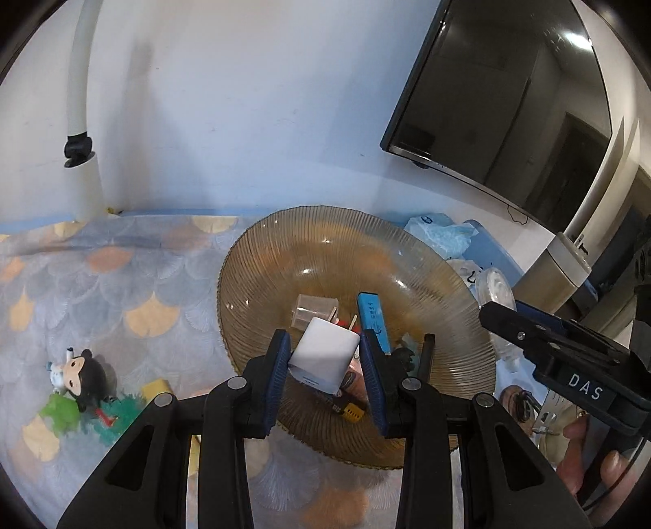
### I need to know which is nearer the camera, the surface at (276, 433) or the surface at (446, 102).
the surface at (276, 433)

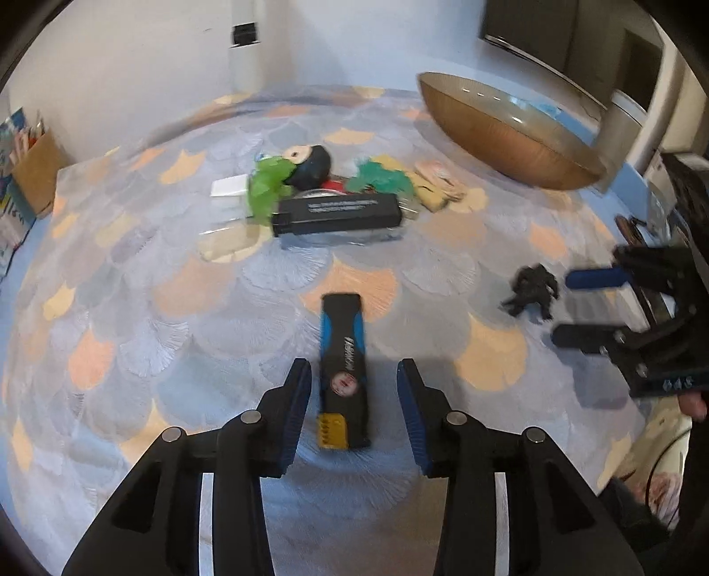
### I need to know which is nearer the camera, the surface at (314, 142) or the surface at (503, 346).
the surface at (503, 346)

